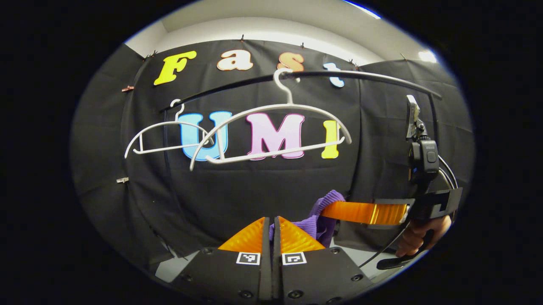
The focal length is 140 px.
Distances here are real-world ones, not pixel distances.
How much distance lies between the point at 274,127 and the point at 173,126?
586 mm

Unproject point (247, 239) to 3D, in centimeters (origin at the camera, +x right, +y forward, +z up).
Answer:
(-1.9, 8.7, -7.6)

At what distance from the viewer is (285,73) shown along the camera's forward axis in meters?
0.20

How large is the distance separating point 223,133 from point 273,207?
595mm

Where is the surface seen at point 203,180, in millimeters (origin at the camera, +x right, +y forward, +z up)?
(-382, 688, -161)

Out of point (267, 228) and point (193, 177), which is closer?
point (267, 228)

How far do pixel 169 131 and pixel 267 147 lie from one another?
1.952 feet

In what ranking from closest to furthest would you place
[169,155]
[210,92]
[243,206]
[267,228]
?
[267,228]
[210,92]
[169,155]
[243,206]

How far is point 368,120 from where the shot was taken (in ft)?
2.75

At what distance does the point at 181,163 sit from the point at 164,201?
377 mm

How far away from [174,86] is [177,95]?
88mm

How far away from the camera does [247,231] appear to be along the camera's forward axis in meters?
0.10

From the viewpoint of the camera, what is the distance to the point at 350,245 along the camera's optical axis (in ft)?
2.96

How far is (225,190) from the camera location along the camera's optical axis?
728 mm

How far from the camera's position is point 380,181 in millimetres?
765

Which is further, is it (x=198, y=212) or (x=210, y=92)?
(x=198, y=212)

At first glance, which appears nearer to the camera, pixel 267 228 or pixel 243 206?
pixel 267 228

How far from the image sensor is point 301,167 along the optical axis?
0.79 meters

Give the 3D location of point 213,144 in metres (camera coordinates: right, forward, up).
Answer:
(-0.309, 0.675, 0.066)

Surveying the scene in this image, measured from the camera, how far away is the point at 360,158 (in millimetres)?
892

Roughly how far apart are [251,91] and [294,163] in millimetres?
542

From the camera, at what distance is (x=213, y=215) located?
74.8 cm

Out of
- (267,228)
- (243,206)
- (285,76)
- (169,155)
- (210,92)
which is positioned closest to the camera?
(267,228)
